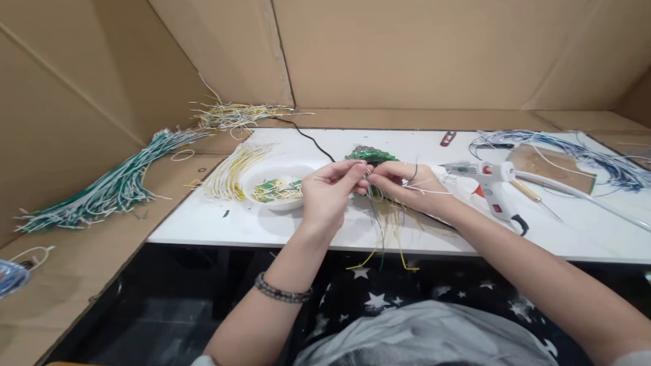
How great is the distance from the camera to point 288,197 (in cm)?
38.1

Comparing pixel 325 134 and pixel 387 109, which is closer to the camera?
pixel 325 134

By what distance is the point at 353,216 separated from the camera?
375mm

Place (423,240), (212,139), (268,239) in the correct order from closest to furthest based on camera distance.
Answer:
(423,240)
(268,239)
(212,139)

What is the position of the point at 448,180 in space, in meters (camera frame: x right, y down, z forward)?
(0.224, -0.006, 0.419)

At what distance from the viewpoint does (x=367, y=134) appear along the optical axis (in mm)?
594

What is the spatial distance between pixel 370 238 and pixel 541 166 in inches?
14.68

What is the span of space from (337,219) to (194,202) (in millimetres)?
254

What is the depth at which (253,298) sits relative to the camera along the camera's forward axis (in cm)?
29.1

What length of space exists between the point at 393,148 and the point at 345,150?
0.11 m

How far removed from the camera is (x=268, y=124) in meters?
0.66

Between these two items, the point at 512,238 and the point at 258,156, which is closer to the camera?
the point at 512,238

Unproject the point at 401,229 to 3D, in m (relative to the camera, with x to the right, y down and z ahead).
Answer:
(0.109, 0.087, 0.343)

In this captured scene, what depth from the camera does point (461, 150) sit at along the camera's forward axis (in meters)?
0.49

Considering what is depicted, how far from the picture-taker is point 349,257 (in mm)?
455

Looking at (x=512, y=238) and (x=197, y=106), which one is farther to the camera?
(x=197, y=106)

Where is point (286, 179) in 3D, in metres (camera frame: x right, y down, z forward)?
(-0.064, -0.009, 0.420)

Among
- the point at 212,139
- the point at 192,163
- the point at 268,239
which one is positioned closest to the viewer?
the point at 268,239

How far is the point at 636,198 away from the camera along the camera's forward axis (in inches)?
13.56

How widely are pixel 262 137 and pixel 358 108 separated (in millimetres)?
330

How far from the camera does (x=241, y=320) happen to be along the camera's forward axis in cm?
29.4

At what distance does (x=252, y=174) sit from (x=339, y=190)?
218 millimetres

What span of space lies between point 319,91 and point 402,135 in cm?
32.6
